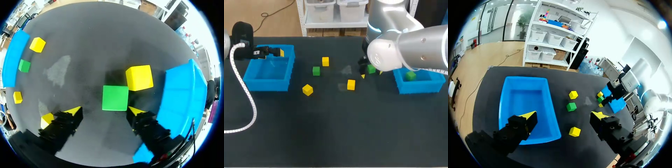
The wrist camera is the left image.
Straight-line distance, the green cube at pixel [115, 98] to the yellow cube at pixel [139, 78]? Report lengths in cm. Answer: 3.7 cm
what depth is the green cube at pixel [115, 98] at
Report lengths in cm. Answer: 8.0 cm
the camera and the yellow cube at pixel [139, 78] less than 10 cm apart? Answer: yes
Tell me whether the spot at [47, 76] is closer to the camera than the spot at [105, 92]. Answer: no
